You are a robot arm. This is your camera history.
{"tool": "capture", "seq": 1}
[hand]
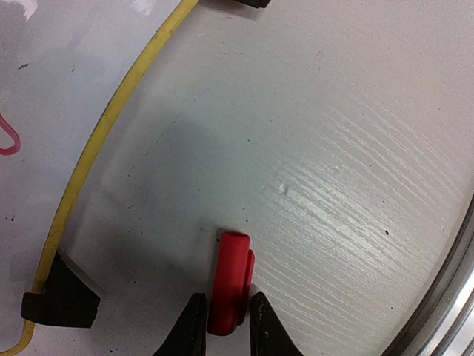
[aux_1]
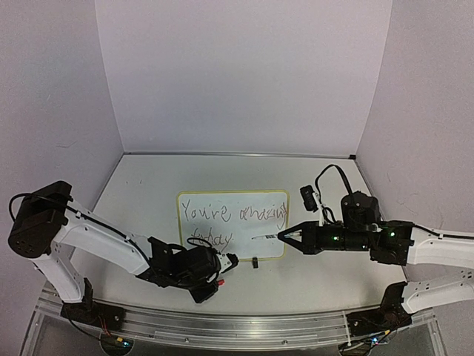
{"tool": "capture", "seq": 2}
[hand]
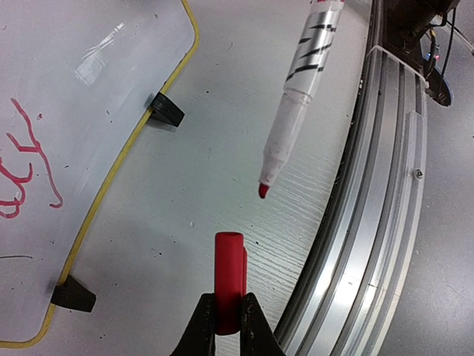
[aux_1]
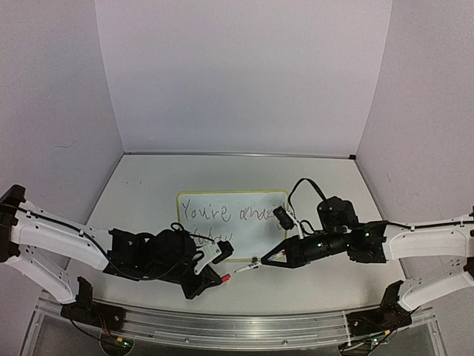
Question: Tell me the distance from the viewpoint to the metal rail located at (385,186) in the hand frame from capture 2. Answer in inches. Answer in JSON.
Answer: {"answer_in": 8.1}

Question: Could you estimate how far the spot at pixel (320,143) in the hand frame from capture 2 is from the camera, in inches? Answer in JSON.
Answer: {"answer_in": 8.8}

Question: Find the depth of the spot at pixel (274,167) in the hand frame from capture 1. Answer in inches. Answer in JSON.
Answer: {"answer_in": 3.9}

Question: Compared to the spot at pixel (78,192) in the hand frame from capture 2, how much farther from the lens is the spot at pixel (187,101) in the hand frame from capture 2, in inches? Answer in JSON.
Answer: {"answer_in": 3.0}

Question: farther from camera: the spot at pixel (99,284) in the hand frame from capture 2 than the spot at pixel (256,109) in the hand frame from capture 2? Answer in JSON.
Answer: {"answer": false}

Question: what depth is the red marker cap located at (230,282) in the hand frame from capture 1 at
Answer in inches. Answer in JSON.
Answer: {"answer_in": 3.5}

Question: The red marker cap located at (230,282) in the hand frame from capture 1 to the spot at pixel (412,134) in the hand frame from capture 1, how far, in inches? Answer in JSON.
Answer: {"answer_in": 4.1}

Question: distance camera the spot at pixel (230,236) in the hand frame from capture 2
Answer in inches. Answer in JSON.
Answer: {"answer_in": 3.6}

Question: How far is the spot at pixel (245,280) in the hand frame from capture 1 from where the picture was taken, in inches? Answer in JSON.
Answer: {"answer_in": 3.7}

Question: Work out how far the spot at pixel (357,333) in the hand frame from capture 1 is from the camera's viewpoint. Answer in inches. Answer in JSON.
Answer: {"answer_in": 3.6}

